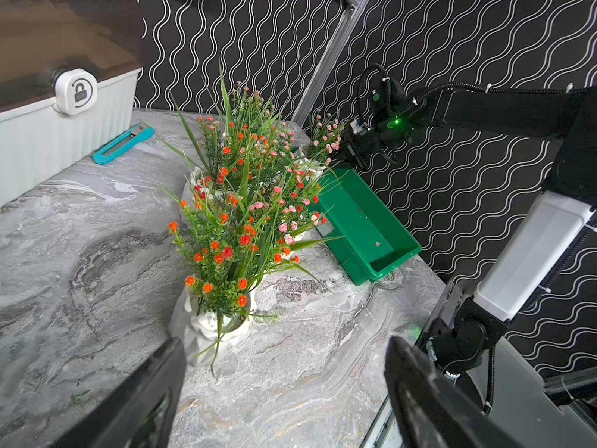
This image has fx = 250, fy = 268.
From the lens, the point at 128,344 is about 277 mm away.
Looking at the point at 496,373 and the point at 109,55, what sits nearer the lens is the point at 109,55.
The distance from the camera to the point at 285,96 exceeds that to the point at 167,99 by 284 mm.
The segment joining the point at 496,373 and the point at 109,55 has a length of 915 mm.
The distance between the lens and the point at 503,131 is 424 mm.
The depth of the point at 537,308 is 649 mm.
The real-world distance between the point at 128,344 and the point at 503,131 is approximately 610 mm.
